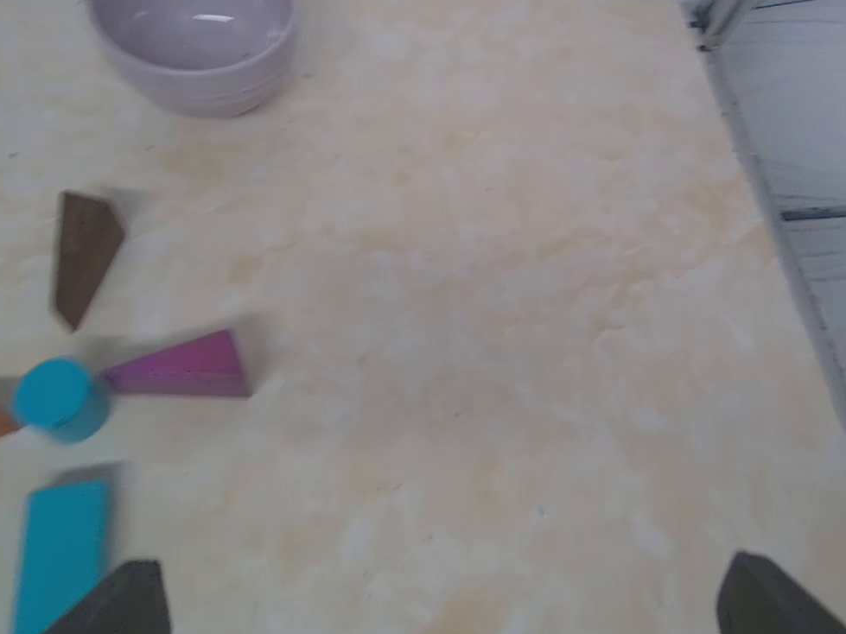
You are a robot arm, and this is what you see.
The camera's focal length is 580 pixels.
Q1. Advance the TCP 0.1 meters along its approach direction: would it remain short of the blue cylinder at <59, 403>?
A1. Yep.

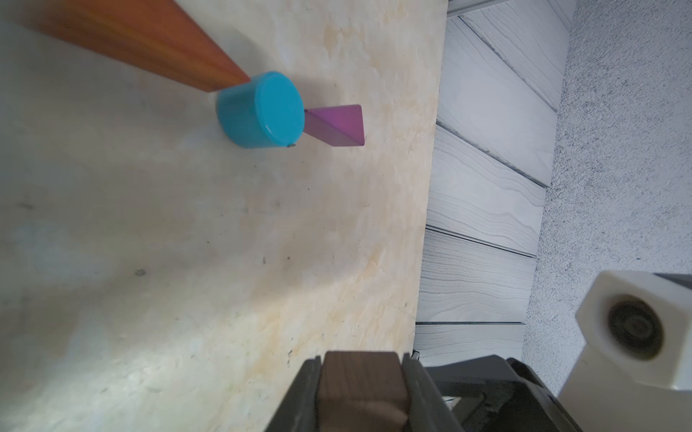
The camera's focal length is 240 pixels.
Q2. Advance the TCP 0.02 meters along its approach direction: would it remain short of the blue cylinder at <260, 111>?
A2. Yep.

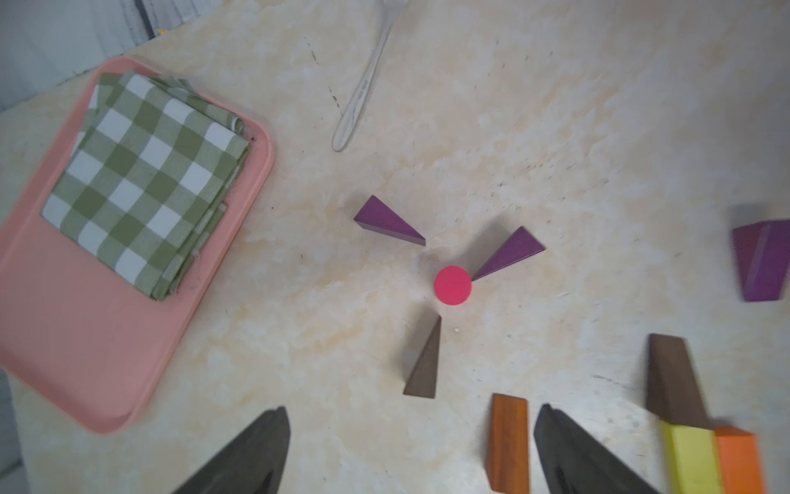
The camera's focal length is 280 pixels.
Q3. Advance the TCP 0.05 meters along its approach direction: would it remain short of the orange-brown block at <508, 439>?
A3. Yep.

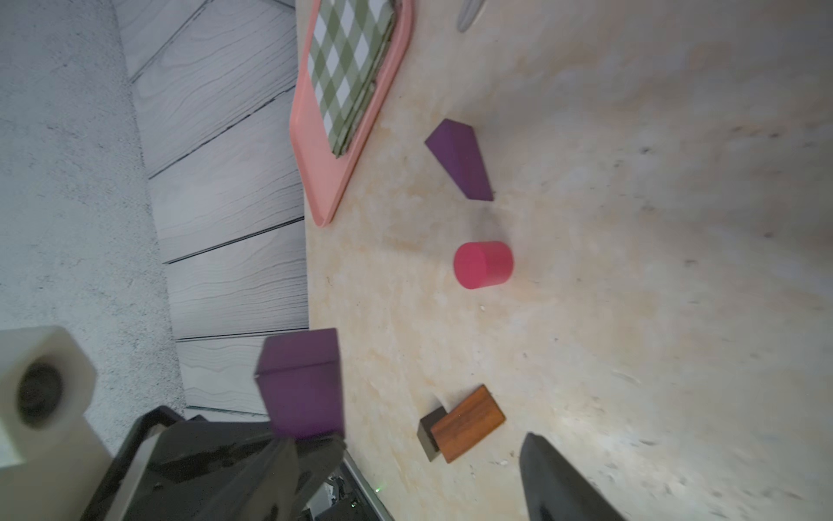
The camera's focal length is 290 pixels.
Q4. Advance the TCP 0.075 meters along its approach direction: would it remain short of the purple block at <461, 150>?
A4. Yep.

